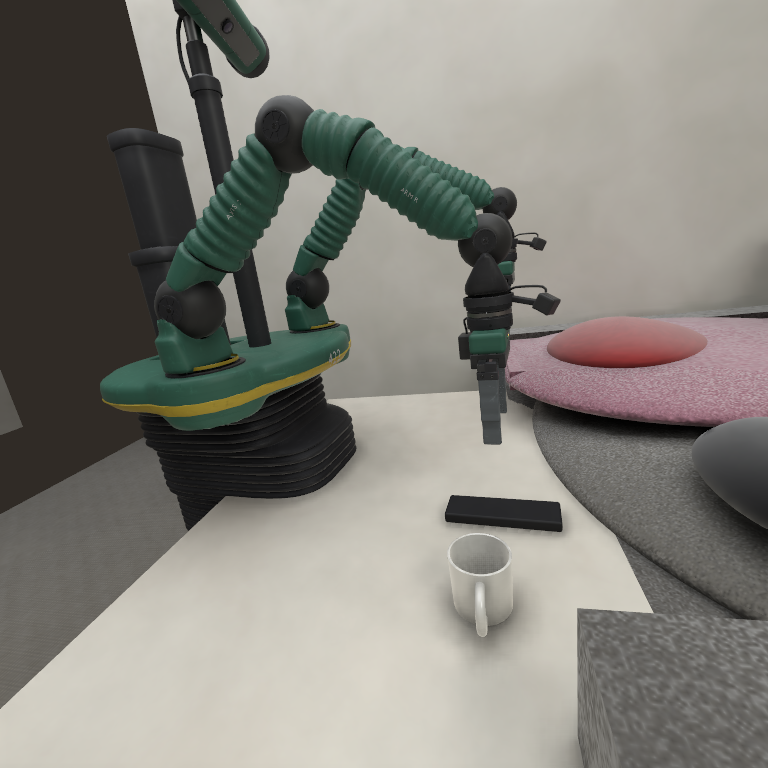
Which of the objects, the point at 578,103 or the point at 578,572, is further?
the point at 578,103

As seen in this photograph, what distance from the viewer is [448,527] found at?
0.662m

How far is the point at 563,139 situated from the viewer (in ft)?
4.498

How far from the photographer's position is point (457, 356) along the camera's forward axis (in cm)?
166.6

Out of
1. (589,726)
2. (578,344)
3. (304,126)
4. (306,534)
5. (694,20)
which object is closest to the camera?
(589,726)

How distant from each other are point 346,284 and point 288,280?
0.699 metres

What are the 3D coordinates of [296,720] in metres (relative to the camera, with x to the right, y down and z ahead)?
(-0.087, 0.333, 0.402)

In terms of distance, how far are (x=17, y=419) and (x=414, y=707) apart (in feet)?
14.610

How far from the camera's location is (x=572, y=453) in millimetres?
781

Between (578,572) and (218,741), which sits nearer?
(218,741)

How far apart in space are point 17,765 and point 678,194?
1920 mm

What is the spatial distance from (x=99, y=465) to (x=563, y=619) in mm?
2745

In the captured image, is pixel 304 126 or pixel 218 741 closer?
pixel 218 741

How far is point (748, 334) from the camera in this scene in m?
0.970

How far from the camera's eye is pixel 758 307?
1.320 meters

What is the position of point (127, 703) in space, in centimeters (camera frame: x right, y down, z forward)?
(-28.0, 34.8, 44.2)

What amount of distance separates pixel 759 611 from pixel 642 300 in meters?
1.281

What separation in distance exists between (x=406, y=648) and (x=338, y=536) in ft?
0.796

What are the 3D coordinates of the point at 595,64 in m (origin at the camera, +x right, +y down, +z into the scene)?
(0.675, -1.020, 1.294)

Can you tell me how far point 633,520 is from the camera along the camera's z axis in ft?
1.907

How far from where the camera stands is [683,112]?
1.282 m

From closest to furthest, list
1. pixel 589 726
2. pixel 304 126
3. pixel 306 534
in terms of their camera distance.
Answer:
pixel 589 726 → pixel 304 126 → pixel 306 534

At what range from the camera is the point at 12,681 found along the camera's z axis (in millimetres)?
1054
